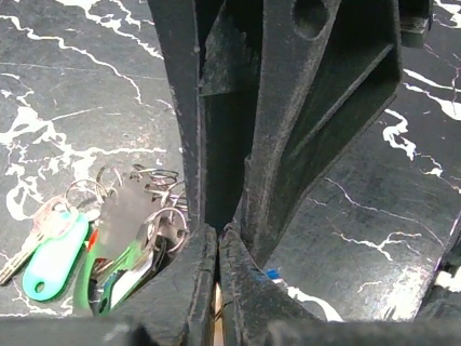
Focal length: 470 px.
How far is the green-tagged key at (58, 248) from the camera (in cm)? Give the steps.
Real span ≈ 4.8 cm
Edges: (34, 298), (77, 212)
Span in the image = √((77 - 34)² + (298 - 212)²) = 96 px
Depth = focal length × real span / span in the image = 470 × 4.8 / 96 = 23.5 cm
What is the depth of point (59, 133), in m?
0.274
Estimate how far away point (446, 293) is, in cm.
23.3
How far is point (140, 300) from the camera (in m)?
0.088
